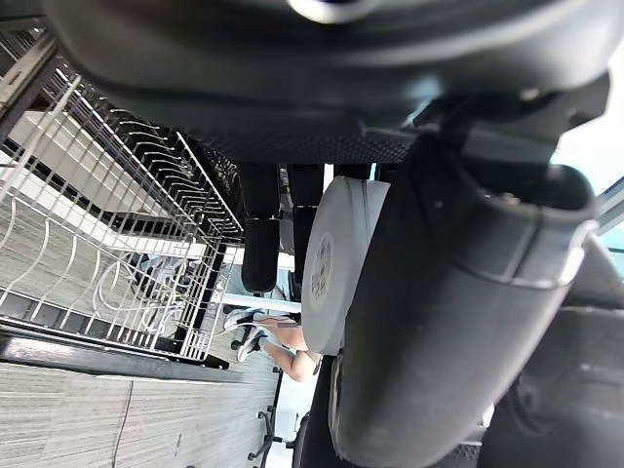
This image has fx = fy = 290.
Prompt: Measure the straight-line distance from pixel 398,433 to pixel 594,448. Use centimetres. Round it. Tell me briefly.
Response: That's roughly 6 centimeters.

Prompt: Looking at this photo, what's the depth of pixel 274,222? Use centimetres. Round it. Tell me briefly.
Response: Pixel 274,222 sits about 15 centimeters away.

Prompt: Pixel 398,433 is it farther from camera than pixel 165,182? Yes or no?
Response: no

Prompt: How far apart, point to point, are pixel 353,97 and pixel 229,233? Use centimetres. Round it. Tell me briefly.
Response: Close to 74 centimeters.

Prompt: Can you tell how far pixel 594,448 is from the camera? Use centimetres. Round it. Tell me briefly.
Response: I'd say 8 centimeters.

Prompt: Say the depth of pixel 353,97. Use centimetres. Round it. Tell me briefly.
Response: I'd estimate 5 centimeters.

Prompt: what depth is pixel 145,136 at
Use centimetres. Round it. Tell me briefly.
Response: Its depth is about 46 centimeters.

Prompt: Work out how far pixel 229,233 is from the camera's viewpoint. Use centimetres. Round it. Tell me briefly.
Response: The camera is 74 centimeters from pixel 229,233.

